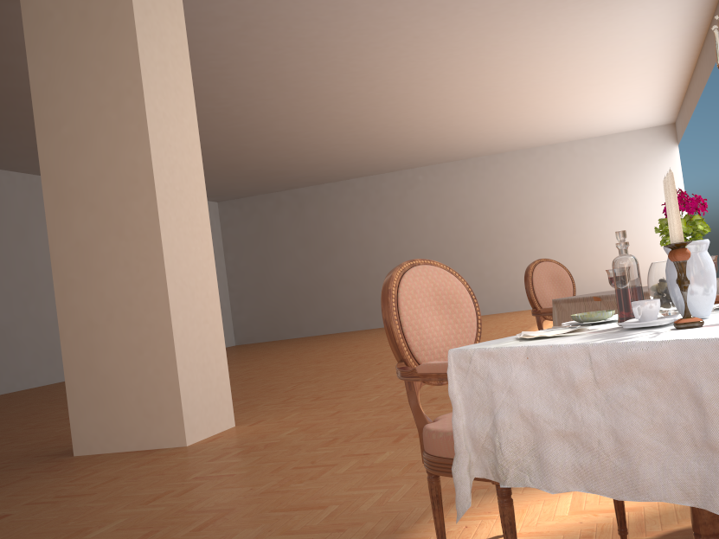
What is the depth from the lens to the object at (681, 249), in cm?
158.1
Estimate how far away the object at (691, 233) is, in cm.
175.4
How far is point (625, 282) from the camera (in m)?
1.77
